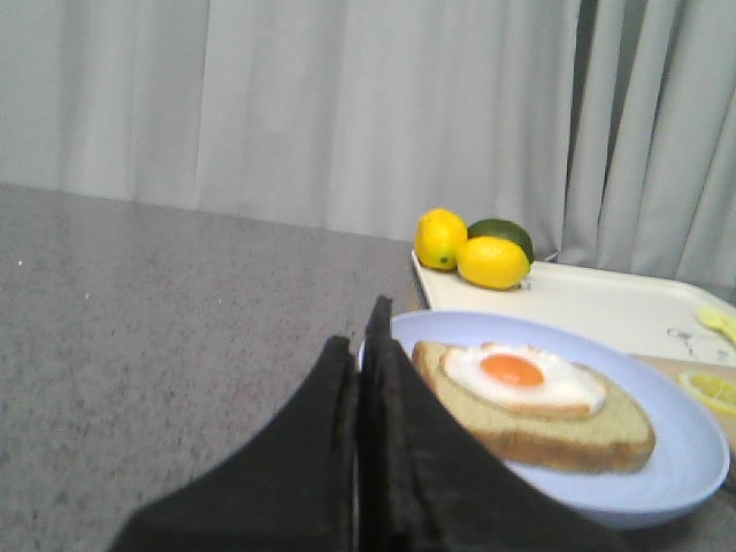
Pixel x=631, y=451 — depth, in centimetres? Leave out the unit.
32.1
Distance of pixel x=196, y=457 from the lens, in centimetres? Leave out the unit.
29.0
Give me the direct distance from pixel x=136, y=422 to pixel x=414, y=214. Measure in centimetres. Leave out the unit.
54.8
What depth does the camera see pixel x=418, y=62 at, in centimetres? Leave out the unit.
74.0
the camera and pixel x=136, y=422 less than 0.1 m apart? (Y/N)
N
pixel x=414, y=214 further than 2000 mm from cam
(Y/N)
N
